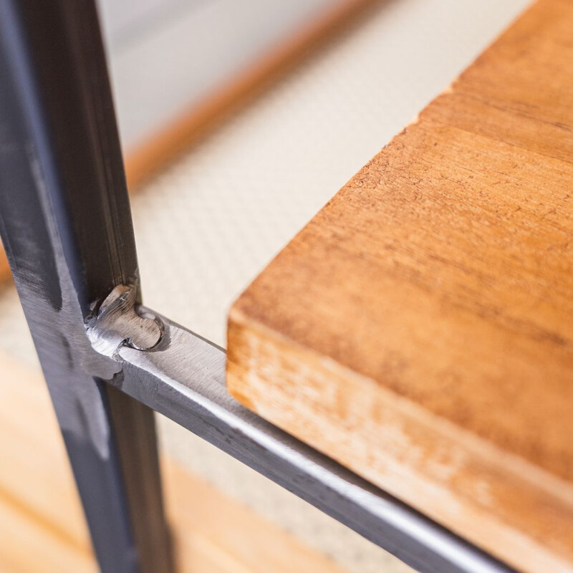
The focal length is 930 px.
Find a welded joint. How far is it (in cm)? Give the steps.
Location: (123, 324)
Endpoints: (87, 324), (163, 324)
Span in pixels = 163 - 87 = 76 px
Real span: about 2.2 cm
Depth = focal length * real span / span in pixels = 930 * 2.2 / 76 = 26.9 cm
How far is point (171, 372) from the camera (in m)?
0.253
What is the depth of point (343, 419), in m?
0.211
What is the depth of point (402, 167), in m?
0.241
